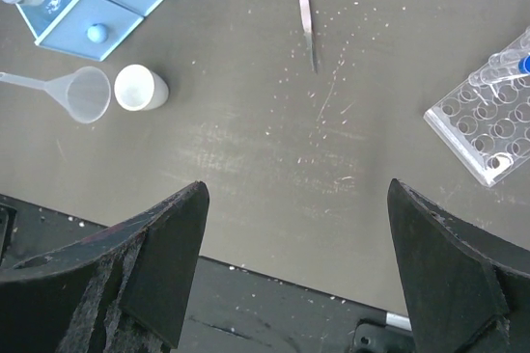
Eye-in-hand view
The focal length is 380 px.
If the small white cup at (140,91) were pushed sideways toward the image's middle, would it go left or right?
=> Right
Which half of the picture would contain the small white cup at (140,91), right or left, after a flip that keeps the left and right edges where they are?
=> Left
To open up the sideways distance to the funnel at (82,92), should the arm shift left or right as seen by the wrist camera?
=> Right
